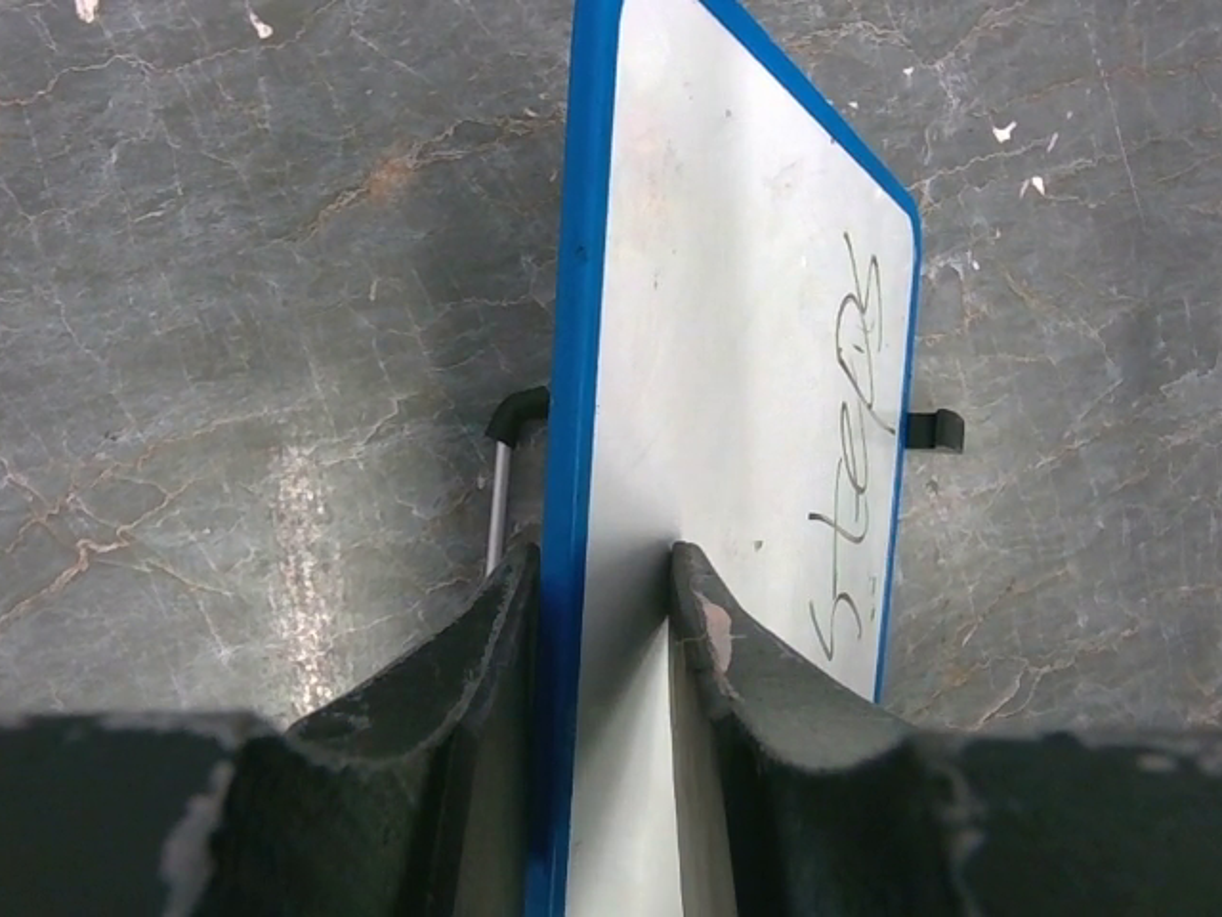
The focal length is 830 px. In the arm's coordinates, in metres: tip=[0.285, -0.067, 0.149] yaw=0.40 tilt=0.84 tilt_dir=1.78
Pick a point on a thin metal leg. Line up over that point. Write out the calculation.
Thin metal leg: at (503, 449)
Spot straight below the gripper: (603, 564)
Offset right in the picture ≈ -0.006 m
Offset up in the picture ≈ 0.014 m
Picture right, in the arm's axes = (cos(yaw), sin(yaw)) = (cos(0.40), sin(0.40)) = (0.921, 0.389)
Picture up, in the arm's axes = (-sin(yaw), cos(yaw)) = (-0.389, 0.921)
Move = offset right × picture right + offset up × picture up = -0.006 × (0.921, 0.389) + 0.014 × (-0.389, 0.921) = (-0.011, 0.011) m
Goal = tip + move = (0.285, -0.067) + (-0.011, 0.011) = (0.274, -0.056) m
Length of the move = √((-0.011)² + 0.011²) = 0.016 m
Already lined up (within 0.02 m)? 0.016 < 0.02, so yes
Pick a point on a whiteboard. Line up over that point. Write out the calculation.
Whiteboard: at (739, 214)
Spot straight below the gripper: (603, 564)
Offset right in the picture ≈ 0.027 m
Offset up in the picture ≈ 0.064 m
Picture right, in the arm's axes = (cos(yaw), sin(yaw)) = (cos(0.40), sin(0.40)) = (0.921, 0.389)
Picture up, in the arm's axes = (-sin(yaw), cos(yaw)) = (-0.389, 0.921)
Move = offset right × picture right + offset up × picture up = 0.027 × (0.921, 0.389) + 0.064 × (-0.389, 0.921) = (0.000, 0.069) m
Goal = tip + move = (0.285, -0.067) + (0.000, 0.069) = (0.285, 0.002) m
Length of the move = √(0.000² + 0.069²) = 0.069 m
Already lined up (within 0.02 m)? 0.069 ≥ 0.02, so no
